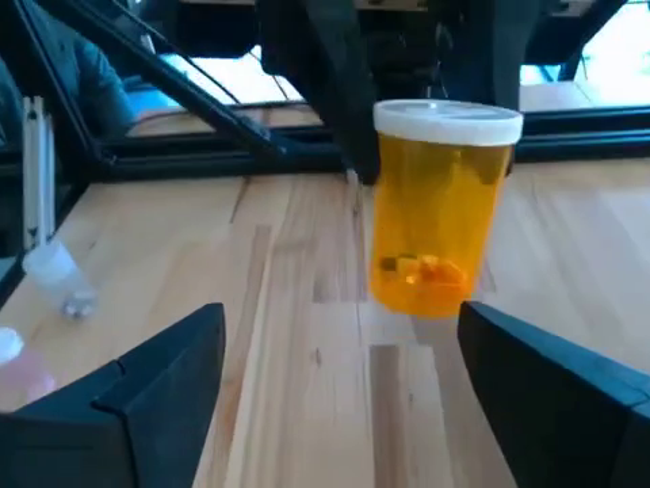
From the camera's view, to reach the white cap located at (428, 121), which way must the bottle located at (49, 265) travel horizontally? right
Compared to the white cap located at (428, 121), which way vertically is the bottle in the image, down or up? down
Hey, can you tell me whether the bottle is closer to the camera or farther from it than the white cap located at (428, 121)? farther
